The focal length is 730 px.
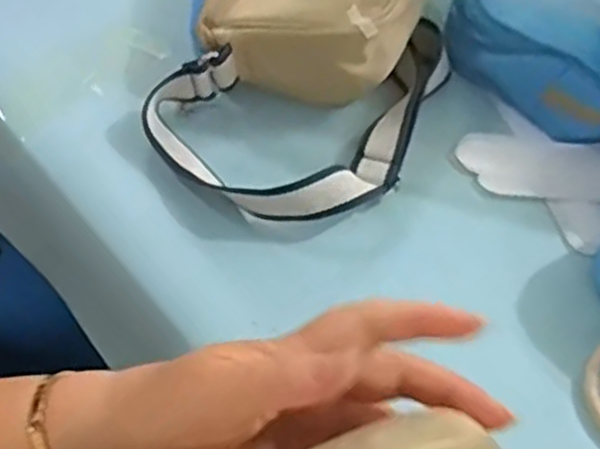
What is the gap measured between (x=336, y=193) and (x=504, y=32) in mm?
184

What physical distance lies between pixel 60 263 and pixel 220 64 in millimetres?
203

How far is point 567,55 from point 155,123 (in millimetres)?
296

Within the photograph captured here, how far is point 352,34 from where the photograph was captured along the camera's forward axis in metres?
0.535

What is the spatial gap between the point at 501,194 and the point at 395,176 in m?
0.084

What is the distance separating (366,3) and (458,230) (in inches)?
6.73

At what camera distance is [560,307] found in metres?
0.521

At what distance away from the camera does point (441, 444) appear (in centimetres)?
26.2

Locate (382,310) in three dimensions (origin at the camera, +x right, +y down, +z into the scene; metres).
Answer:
(0.031, 0.034, 0.287)

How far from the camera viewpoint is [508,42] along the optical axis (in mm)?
586

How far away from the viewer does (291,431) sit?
11.87 inches

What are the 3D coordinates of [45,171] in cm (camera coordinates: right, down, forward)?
(-19.5, -4.0, 55.1)

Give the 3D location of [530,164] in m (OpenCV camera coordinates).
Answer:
(0.169, -0.042, 0.586)

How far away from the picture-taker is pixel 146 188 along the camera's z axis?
1.912 ft

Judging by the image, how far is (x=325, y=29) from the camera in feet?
1.759

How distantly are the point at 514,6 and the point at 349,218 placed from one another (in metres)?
0.191

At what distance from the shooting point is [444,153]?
57.9 centimetres

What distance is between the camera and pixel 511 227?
557mm
